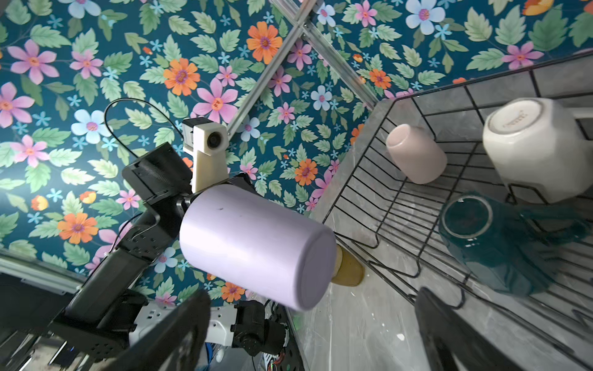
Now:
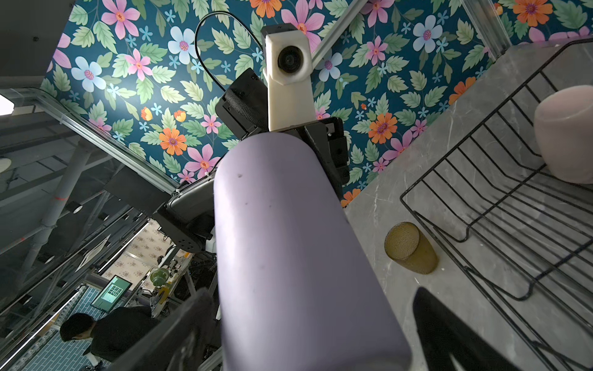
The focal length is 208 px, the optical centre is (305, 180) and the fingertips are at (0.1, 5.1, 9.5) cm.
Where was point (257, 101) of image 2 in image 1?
[171, 167]
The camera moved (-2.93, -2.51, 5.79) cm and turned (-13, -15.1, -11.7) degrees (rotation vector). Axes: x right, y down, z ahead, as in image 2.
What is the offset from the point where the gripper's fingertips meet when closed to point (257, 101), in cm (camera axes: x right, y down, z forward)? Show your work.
In image 1: (171, 167)
Lens distortion: small, but non-square pixels can throw off triangulation
Estimated depth ≈ 24.6 cm
Right of the camera ≈ -5.7 cm
Down from the camera ≈ -8.7 cm
Offset = (right, down, depth) − fingertips = (-5.7, -8.7, 24.6) − (0.1, 5.1, 9.5) = (-5.8, -13.8, 15.1) cm
If I closed now, would that point be between the fingertips? no
